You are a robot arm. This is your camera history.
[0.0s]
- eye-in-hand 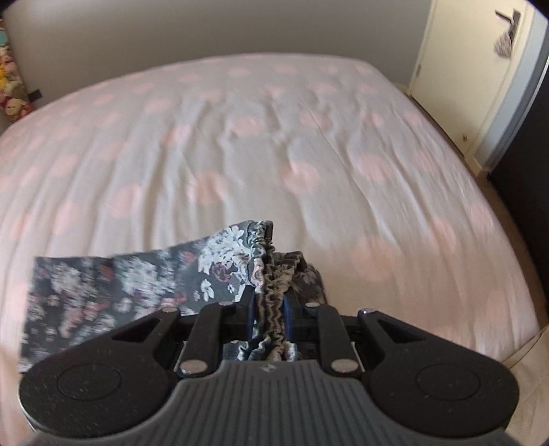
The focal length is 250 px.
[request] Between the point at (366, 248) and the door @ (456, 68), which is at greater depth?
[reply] the door @ (456, 68)
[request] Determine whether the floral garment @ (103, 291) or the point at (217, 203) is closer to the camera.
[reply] the floral garment @ (103, 291)
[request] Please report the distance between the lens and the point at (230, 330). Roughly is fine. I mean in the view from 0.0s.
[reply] about 85 millimetres
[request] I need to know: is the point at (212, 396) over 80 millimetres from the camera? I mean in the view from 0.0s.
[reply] no
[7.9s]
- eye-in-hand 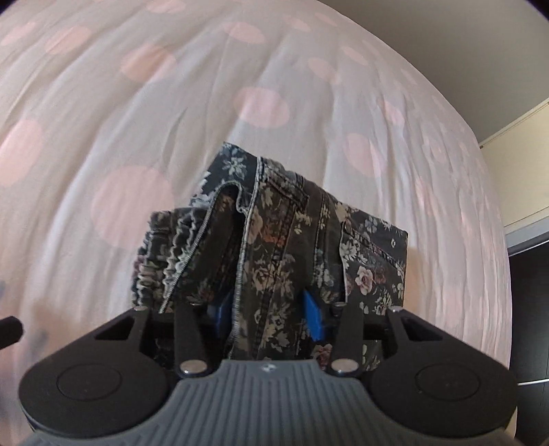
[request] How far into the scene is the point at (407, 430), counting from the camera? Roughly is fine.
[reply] about 35 millimetres
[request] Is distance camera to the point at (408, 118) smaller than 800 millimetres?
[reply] yes
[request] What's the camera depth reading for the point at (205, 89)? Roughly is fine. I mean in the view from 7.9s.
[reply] about 257 millimetres
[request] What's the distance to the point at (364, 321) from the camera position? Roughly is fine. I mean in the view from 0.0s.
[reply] about 78 millimetres
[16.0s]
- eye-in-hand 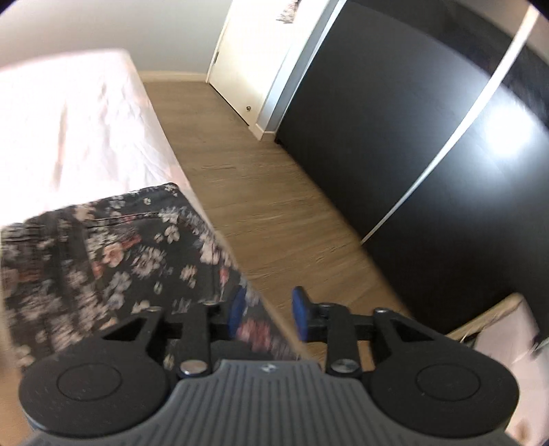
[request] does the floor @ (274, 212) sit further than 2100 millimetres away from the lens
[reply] no
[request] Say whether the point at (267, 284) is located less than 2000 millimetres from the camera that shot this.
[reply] yes
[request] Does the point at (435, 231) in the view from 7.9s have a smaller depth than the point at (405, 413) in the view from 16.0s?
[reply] no
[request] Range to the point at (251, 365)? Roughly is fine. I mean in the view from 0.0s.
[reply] about 57 millimetres
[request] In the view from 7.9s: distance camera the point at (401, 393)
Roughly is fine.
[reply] about 44 millimetres
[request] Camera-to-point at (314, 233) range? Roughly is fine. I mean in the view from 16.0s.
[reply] about 1193 millimetres
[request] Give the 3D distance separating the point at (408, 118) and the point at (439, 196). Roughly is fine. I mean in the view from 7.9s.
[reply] about 180 millimetres
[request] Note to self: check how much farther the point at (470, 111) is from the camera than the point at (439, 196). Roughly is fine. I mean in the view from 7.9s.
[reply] about 725 millimetres
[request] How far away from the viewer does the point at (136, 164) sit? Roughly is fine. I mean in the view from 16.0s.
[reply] about 419 millimetres
